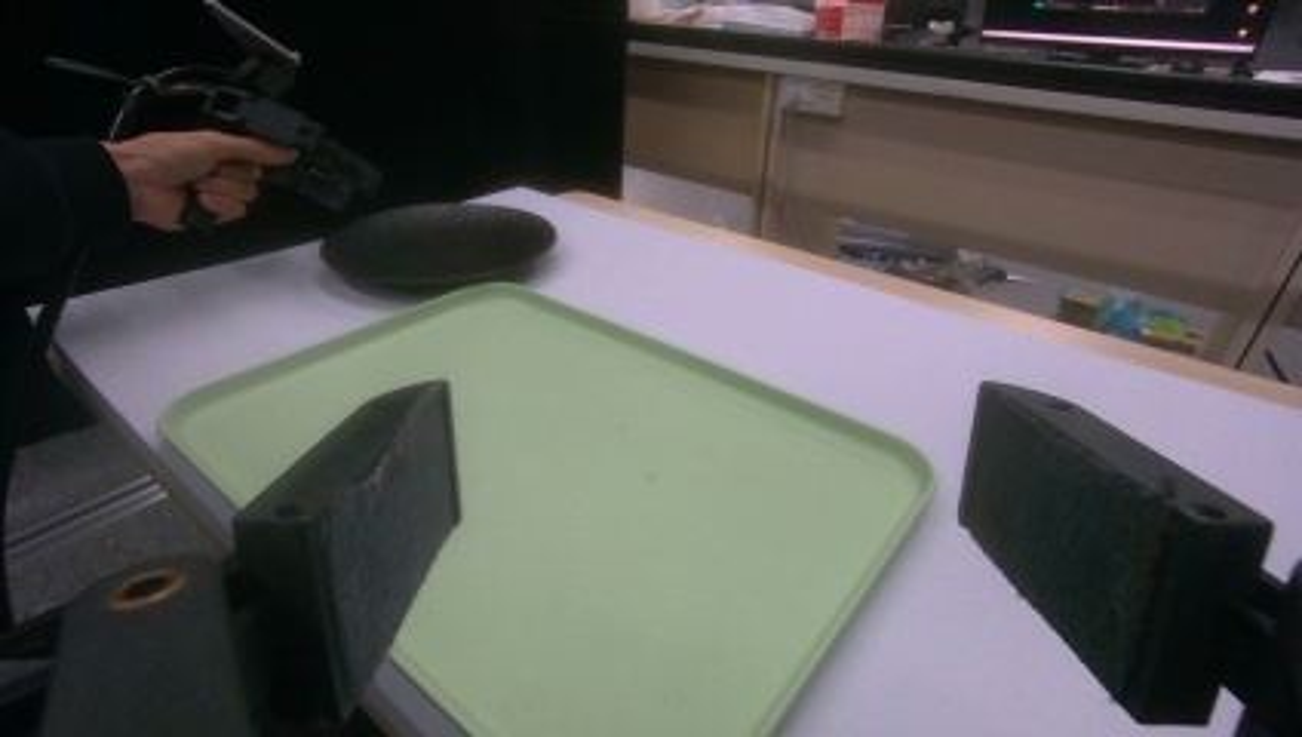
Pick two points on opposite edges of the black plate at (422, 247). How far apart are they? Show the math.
Real span: about 20.3 cm
Opposite edges: (324, 253), (553, 238)
Span in pixels = sqrt((553 - 324)^2 + (253 - 238)^2) = 229 px
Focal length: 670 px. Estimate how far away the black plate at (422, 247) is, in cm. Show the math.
Depth = focal length * real span / span in pixels = 670 * 20.3 / 229 = 59.4 cm
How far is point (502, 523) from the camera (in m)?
0.326
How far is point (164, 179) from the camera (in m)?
0.472
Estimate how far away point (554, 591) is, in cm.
29.2
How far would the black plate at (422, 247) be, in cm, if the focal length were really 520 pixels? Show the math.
Depth = focal length * real span / span in pixels = 520 * 20.3 / 229 = 46.1 cm
